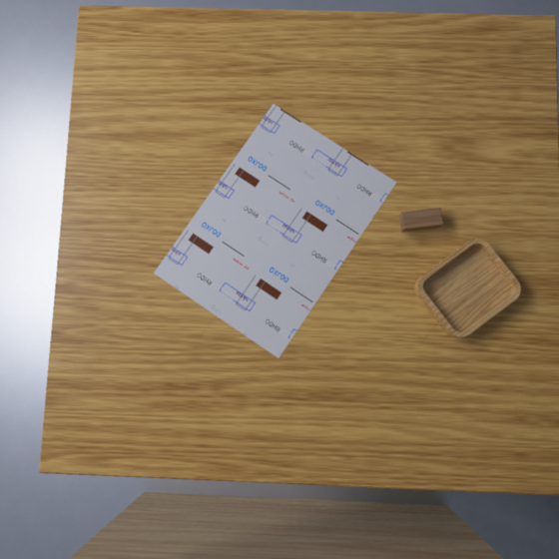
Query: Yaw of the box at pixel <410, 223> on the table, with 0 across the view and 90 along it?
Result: Approx. 7 deg.
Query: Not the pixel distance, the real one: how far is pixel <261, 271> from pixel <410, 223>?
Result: Approx. 8.5 inches.
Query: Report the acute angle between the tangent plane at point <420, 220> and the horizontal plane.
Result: Approx. 0 deg.
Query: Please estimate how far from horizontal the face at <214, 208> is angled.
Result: Approx. 0 deg.
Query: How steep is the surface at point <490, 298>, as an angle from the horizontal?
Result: Approx. 0 deg.
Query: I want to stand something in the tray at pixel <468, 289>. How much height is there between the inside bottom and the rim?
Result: Approx. 0.7 inches.
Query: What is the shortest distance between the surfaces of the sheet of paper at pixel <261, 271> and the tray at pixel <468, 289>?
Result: Approx. 3.9 inches.
